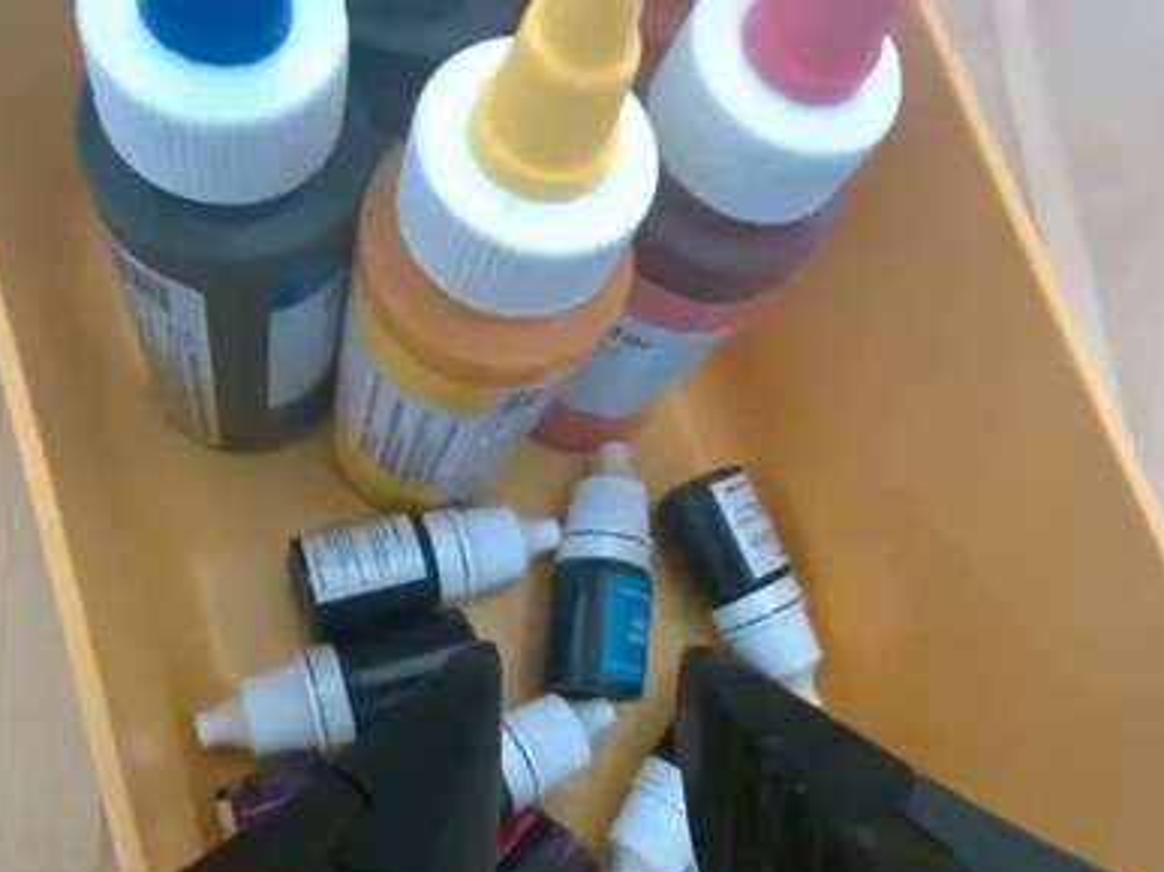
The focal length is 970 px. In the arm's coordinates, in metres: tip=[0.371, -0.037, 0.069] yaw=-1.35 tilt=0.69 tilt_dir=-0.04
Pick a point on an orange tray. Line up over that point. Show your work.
Orange tray: at (1099, 515)
Spot straight below the gripper: (469, 759)
Error right in the image: about 0.077 m
Error up in the image: about 0.030 m
Image right, in the arm's axes = (cos(yaw), sin(yaw)) = (cos(-1.35), sin(-1.35)) = (0.219, -0.976)
Image up, in the arm's axes = (-sin(yaw), cos(yaw)) = (0.976, 0.219)
Move = error right * image right + error up * image up = 0.077 * (0.219, -0.976) + 0.030 * (0.976, 0.219) = (0.046, -0.069) m
Goal = tip + move = (0.371, -0.037) + (0.046, -0.069) = (0.417, -0.106) m
Length of the move = sqrt(0.046^2 + (-0.069)^2) = 0.083 m
Lined up already (within 0.02 m)? 0.083 >= 0.02, so no
